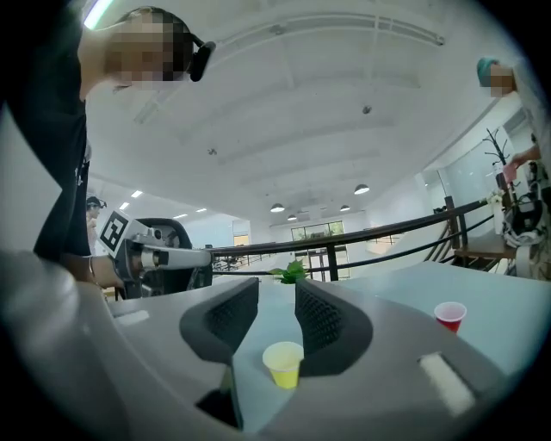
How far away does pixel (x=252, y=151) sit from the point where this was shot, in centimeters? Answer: It's 356.6 centimeters away.
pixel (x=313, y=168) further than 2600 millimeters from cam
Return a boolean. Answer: true
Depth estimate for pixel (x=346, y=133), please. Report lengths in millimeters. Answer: Depth: 3035 millimeters.
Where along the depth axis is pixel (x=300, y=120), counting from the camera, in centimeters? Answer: Estimated at 264.4 centimeters.
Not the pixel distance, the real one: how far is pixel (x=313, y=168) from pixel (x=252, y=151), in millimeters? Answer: My estimate is 2441 millimeters.
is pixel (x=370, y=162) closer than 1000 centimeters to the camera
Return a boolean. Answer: true
